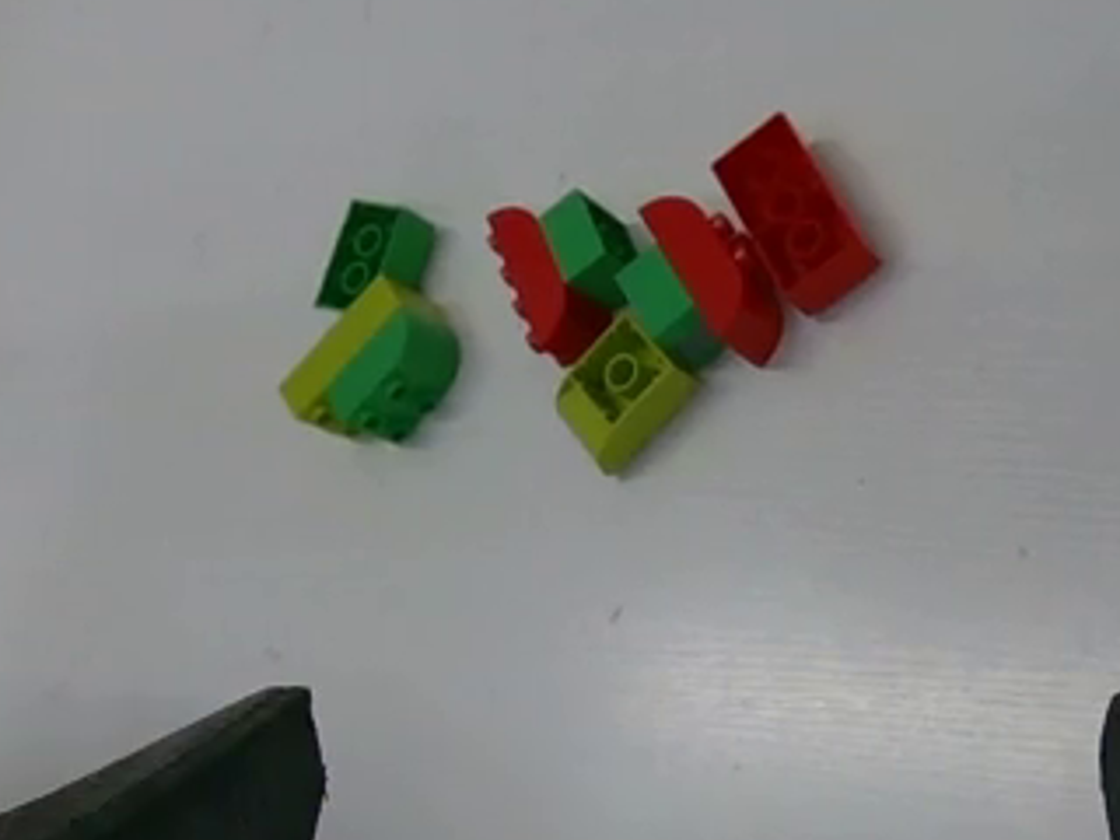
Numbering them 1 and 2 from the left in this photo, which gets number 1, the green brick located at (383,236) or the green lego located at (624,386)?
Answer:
the green brick
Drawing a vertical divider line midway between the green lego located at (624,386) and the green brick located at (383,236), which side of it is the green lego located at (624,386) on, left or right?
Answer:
right
